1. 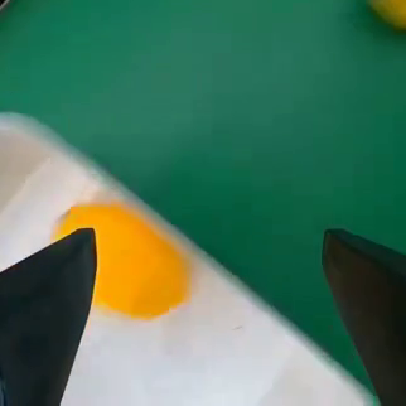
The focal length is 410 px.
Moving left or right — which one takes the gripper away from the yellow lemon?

right

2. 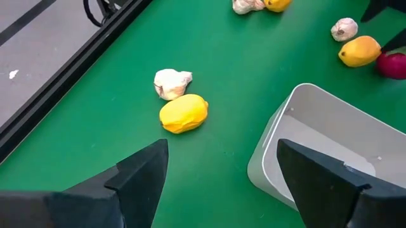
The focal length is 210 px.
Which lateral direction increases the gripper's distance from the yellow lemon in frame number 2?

left

